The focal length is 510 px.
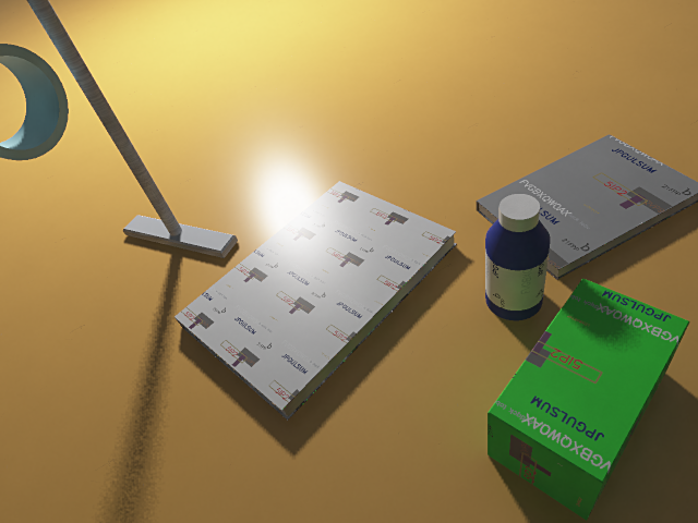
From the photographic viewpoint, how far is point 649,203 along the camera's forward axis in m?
0.506

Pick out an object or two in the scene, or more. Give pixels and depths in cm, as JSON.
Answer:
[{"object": "book", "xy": [314, 292], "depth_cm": 50.5}, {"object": "bottle", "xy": [516, 259], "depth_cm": 40.5}, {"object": "box", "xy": [582, 393], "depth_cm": 33.2}]

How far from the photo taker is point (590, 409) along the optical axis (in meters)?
0.325

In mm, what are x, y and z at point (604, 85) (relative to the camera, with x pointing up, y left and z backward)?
(234, -340, -683)

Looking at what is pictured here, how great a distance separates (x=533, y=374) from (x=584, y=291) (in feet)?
0.274

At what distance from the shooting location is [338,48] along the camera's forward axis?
91.9 centimetres

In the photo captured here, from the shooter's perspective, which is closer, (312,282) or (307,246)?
(312,282)

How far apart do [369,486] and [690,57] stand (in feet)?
2.289

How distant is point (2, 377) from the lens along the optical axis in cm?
53.2

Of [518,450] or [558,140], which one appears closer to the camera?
[518,450]

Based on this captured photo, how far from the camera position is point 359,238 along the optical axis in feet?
1.789

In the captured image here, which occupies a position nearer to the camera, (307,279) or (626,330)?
(626,330)

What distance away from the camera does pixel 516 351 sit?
0.439 meters

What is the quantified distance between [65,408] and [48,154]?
53.7cm

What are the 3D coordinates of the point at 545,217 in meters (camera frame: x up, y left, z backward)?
(0.045, -0.199, -0.519)

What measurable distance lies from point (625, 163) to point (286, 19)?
0.778 m

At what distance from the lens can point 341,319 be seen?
47.5 centimetres

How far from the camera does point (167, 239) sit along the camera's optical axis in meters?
0.619
